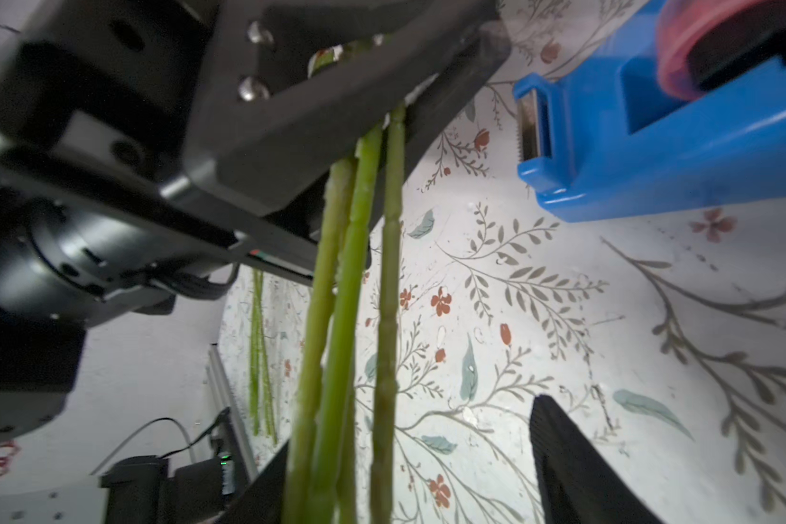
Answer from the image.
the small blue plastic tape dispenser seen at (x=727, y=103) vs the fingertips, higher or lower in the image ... higher
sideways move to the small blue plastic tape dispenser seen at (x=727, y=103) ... right: 6.8 cm
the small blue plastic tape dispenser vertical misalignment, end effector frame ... up: 8.0 cm
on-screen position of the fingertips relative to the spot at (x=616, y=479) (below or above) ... above
